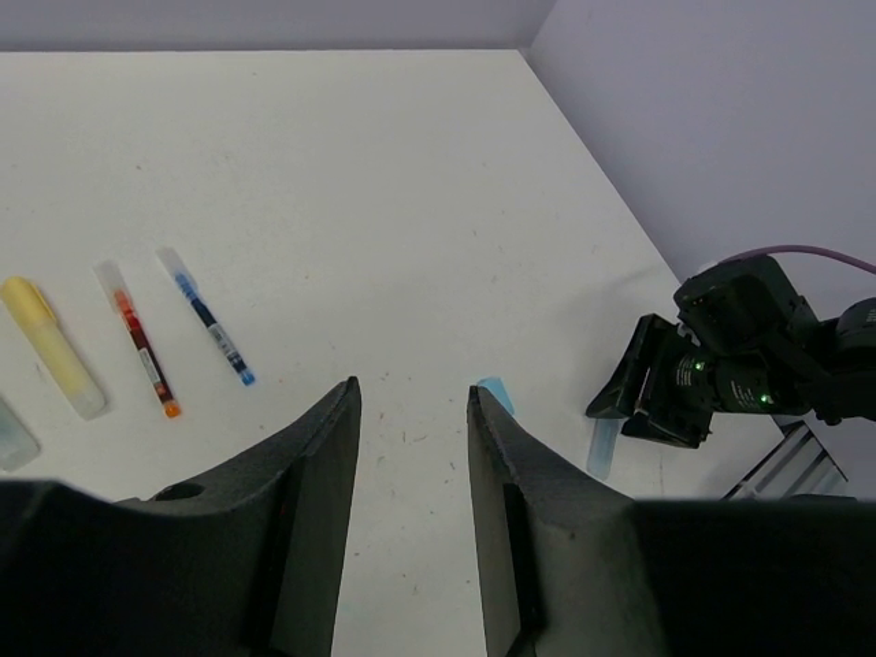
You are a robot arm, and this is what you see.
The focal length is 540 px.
- If the camera pans right, does the red pen at 107,273 leave the frame later or earlier than whatever is at the centre right now? Format: JSON
- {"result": "earlier"}
- Is the gripper's right side, from the camera's view, the side facing the dark blue pen at 169,256? Format: JSON
- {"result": "no"}
- Which side of the frame, left or right, is free of the dark blue pen at 169,256? Format: JSON
- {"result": "right"}
- If a grasp were aimed at the exact centre of this view, on which side of the gripper would the red pen at 107,273 be, right or left? Format: JSON
- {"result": "left"}
